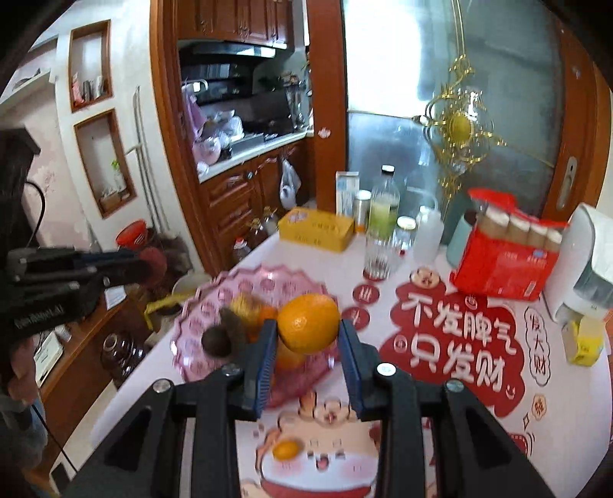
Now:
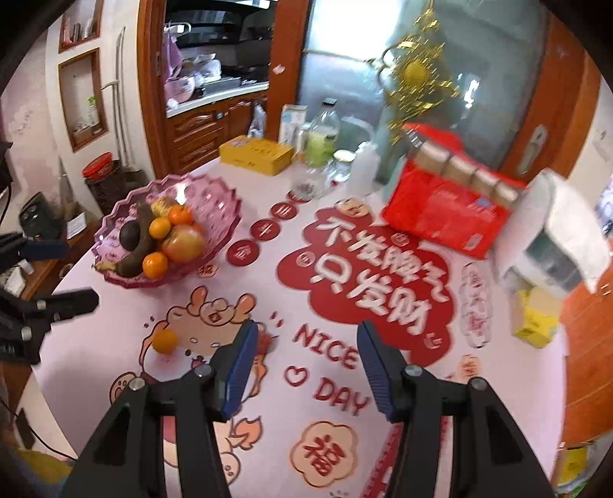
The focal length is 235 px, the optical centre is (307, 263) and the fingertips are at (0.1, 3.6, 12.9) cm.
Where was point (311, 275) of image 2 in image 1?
[409, 359]
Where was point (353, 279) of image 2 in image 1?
[443, 354]
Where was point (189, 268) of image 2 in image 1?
[296, 374]
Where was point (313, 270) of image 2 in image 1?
[410, 354]
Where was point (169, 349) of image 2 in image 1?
[294, 458]
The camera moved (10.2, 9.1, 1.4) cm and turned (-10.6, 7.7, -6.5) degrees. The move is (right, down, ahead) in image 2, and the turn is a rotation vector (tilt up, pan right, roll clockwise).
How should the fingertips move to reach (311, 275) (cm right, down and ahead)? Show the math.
Same point in image 1: (409, 359)
Lens distortion: too large to triangulate
Depth by eye ~ 37.9 cm
Right of the camera = (x - centre x) * depth / focal length = (311 - 307) * 37.9 / 235 = 0.6 cm
Down from the camera = (y - centre y) * depth / focal length = (275 - 263) * 37.9 / 235 = 1.9 cm
Offset = (right, down, depth) - fingertips = (0.6, 1.9, 37.9) - (0.1, 3.6, 12.9) = (0.5, -1.7, 25.0) cm
Between the fingers? no
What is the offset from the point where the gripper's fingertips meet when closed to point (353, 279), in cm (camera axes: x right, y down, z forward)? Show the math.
Same point in image 1: (443, 354)
Lens distortion: too large to triangulate
Depth by eye ~ 38.4 cm
Right of the camera ~ 7.7 cm
Down from the camera ~ 2.7 cm
Offset = (right, down, depth) - fingertips = (7.7, 2.7, 38.4) - (0.1, 3.6, 12.9) = (7.6, -0.9, 25.5) cm
Between the fingers? no
